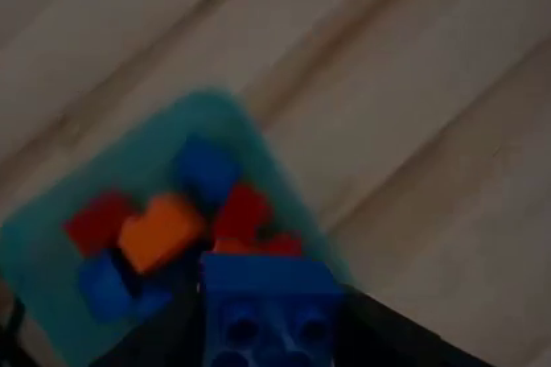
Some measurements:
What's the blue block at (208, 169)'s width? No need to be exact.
For the blue block at (208, 169), the width is 31 millimeters.
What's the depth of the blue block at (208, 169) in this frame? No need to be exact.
The blue block at (208, 169) is at a depth of 215 millimeters.
